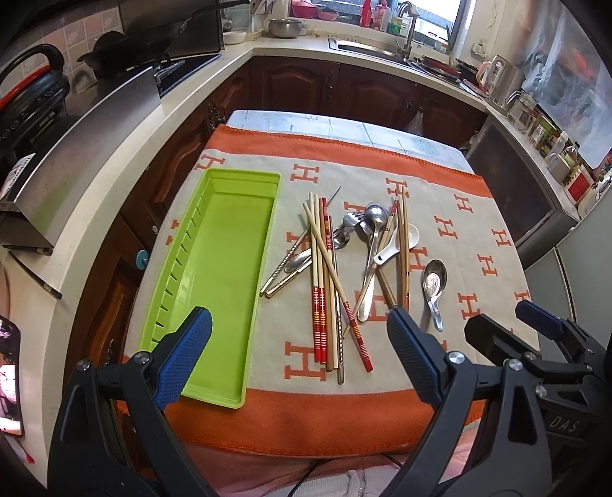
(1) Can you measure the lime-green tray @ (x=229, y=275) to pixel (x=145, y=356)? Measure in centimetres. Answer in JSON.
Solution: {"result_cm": 21.6}
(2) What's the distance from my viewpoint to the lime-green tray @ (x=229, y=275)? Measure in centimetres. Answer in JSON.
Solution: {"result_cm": 28.0}
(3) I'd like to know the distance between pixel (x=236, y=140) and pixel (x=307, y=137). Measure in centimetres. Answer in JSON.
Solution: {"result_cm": 14.4}
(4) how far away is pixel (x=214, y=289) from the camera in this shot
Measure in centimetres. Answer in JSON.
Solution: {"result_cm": 26.8}
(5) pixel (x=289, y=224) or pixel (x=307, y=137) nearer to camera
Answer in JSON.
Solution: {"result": "pixel (x=289, y=224)"}
